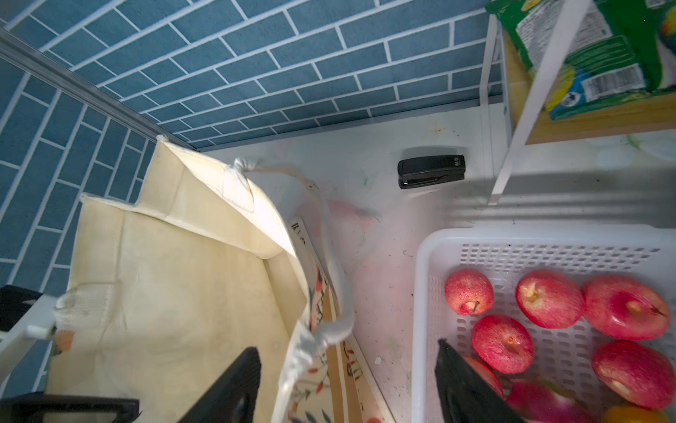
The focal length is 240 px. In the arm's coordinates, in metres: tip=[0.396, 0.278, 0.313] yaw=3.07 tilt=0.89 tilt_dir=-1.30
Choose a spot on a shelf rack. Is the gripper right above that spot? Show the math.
Shelf rack: at (527, 109)
Spot straight below the gripper: (418, 326)
Offset right in the picture ~ 0.120 m
Offset up in the picture ~ 0.154 m
Picture right, in the arm's axes = (cos(yaw), sin(yaw)) = (cos(3.07), sin(3.07)) = (-0.997, 0.072)
Picture up, in the arm's axes = (-sin(yaw), cos(yaw)) = (-0.072, -0.997)
Move = offset right * picture right + offset up * picture up = 0.120 * (-0.997, 0.072) + 0.154 * (-0.072, -0.997) = (-0.131, -0.145) m
Target = tip + move = (0.396, 0.278) + (-0.131, -0.145) = (0.265, 0.133) m
Length of the move = sqrt((-0.131)**2 + (-0.145)**2) = 0.195 m
Lined up (within 0.02 m)? 0.195 >= 0.02, so no
